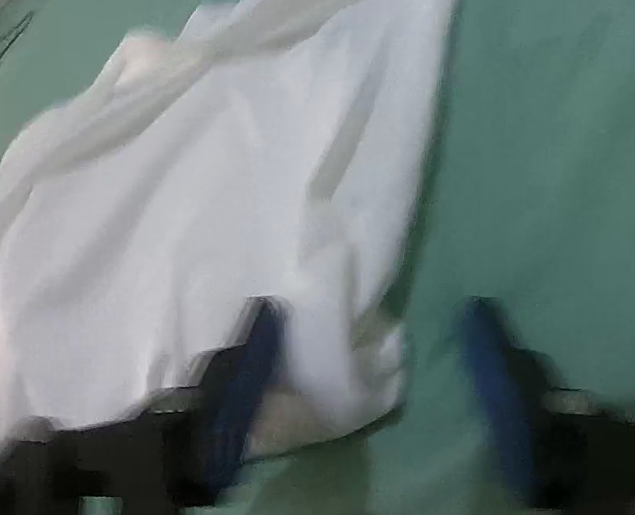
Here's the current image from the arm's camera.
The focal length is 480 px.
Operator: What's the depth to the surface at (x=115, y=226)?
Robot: Approx. 0.177 m
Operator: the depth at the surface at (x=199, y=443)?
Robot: Approx. 0.074 m
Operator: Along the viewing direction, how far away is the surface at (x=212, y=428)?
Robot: Approx. 0.077 m
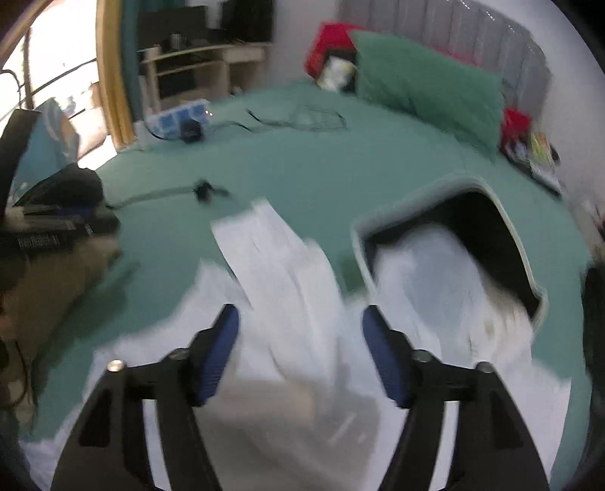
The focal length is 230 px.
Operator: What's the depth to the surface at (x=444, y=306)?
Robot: Approx. 0.194 m
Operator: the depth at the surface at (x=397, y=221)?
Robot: Approx. 0.211 m
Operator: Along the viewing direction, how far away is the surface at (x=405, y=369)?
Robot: Approx. 0.055 m
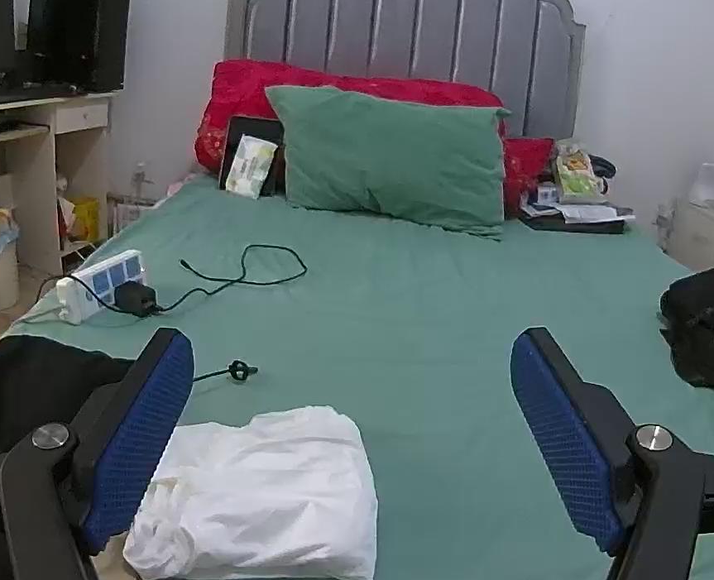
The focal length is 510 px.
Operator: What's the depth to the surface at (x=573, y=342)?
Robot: Approx. 0.844 m
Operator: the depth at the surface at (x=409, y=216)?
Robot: Approx. 1.382 m
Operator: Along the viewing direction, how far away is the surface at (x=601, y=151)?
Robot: Approx. 2.035 m
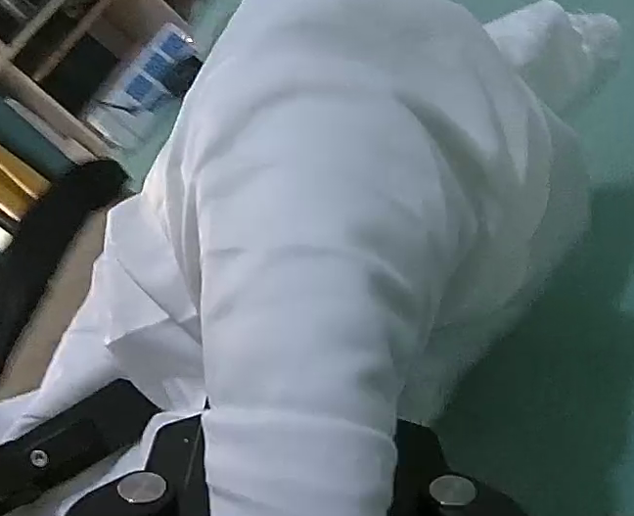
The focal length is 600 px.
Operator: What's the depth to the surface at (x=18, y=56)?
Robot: Approx. 1.475 m
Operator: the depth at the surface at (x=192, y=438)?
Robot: Approx. 0.097 m
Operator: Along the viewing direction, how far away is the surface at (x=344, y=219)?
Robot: Approx. 0.090 m
